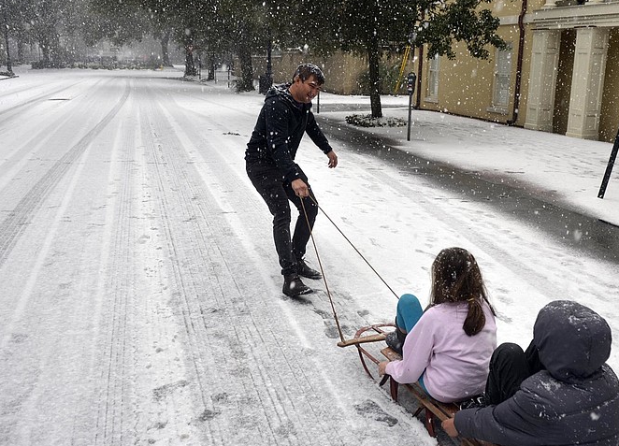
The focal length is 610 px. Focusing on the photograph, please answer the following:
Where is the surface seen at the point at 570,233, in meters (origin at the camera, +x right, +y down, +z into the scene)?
(3.09, 0.12, 7.11)

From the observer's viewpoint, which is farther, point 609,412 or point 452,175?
point 452,175

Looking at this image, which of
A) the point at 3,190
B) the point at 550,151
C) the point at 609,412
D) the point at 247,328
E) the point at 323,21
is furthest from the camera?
the point at 323,21

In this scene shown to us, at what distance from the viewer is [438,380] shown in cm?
302

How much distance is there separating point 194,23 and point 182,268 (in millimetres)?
34330

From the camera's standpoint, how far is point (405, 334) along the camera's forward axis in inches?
138

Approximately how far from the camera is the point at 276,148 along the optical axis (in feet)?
15.9

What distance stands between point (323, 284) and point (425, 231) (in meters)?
2.04

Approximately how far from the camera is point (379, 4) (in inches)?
612

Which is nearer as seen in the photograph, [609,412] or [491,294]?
[609,412]

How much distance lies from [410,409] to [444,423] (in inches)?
23.5

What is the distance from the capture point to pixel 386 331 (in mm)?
4182

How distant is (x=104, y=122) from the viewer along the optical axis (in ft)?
55.3

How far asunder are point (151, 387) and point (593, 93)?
15.4m

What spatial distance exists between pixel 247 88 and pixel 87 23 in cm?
4970

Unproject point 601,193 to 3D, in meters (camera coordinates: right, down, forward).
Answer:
(4.28, -0.44, 8.78)

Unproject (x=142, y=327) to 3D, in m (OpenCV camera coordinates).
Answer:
(-1.20, 0.76, 4.46)

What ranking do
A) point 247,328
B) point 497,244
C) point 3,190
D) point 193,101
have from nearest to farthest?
point 247,328
point 497,244
point 3,190
point 193,101

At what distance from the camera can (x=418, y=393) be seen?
10.8ft

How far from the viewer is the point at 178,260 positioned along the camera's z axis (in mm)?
5881

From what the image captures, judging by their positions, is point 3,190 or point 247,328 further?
point 3,190

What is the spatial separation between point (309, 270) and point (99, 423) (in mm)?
2561

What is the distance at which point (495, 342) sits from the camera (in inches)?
120
